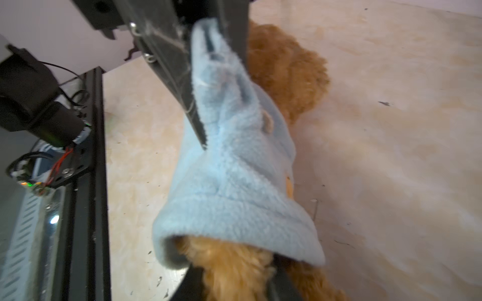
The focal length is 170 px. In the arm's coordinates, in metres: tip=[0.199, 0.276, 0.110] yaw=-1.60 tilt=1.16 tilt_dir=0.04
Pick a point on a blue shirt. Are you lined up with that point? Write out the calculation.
Blue shirt: pixel (229, 161)
Going straight down, the gripper lands at: (232, 239)
Offset right in the picture: about 0.009 m
Offset up in the picture: about 0.013 m
Picture right, in the arm's axes = (cos(yaw), sin(yaw)) = (cos(-1.60), sin(-1.60)) = (-0.029, -1.000)
Picture up, in the arm's axes = (-sin(yaw), cos(yaw)) = (1.000, -0.029)
Move = offset right * picture right + offset up * picture up = 0.009 * (-0.029, -1.000) + 0.013 * (1.000, -0.029) = (0.013, -0.009) m
New position = tip + move = (0.199, 0.276) + (0.013, -0.009) = (0.212, 0.267) m
Length of the move = sqrt(0.013^2 + (-0.009)^2) = 0.016 m
Lined up (within 0.02 m)? 0.016 < 0.02, so yes
